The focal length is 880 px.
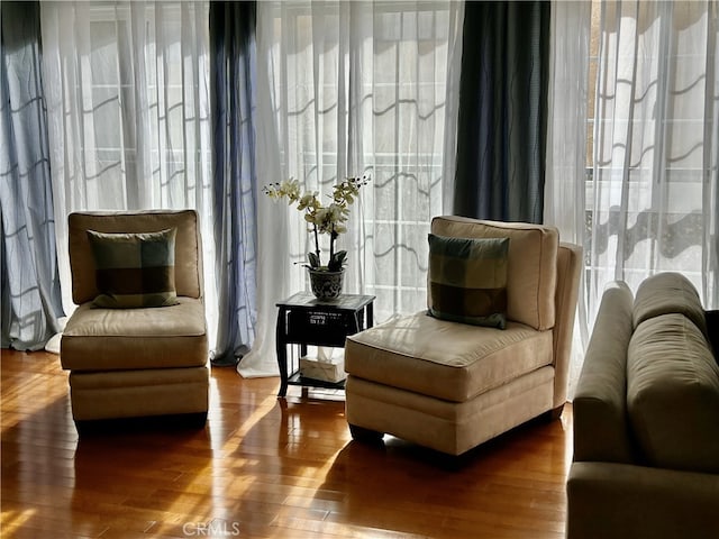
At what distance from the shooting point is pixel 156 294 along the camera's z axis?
4480mm

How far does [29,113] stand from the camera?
543 centimetres

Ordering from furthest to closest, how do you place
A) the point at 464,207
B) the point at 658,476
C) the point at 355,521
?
1. the point at 464,207
2. the point at 355,521
3. the point at 658,476

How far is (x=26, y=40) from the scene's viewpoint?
211 inches

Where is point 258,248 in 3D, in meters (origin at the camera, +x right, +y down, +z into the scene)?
(-0.58, -0.12, 5.11)

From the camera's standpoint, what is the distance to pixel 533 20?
4465 millimetres

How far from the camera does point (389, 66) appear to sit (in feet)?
15.7

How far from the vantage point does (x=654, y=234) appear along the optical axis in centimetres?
443

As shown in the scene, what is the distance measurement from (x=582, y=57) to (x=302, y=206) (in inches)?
62.6

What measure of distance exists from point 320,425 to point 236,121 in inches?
72.7

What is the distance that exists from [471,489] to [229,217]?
2.32 metres

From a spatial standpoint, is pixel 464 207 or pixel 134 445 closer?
pixel 134 445

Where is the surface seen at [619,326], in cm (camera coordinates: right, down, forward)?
(87, 19, 295)

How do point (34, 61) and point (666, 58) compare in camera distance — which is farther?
point (34, 61)

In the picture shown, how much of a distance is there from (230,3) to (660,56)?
7.63ft

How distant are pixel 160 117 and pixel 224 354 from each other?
1.45 metres

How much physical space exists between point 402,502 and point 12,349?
3.23 meters

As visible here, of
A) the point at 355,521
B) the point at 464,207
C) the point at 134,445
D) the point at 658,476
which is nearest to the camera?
the point at 658,476

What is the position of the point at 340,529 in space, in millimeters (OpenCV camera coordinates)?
(-67, 936, 3182)

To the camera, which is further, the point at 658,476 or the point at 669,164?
the point at 669,164

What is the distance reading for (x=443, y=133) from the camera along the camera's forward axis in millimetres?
4770

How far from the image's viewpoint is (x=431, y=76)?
4719mm

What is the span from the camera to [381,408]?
3844 millimetres
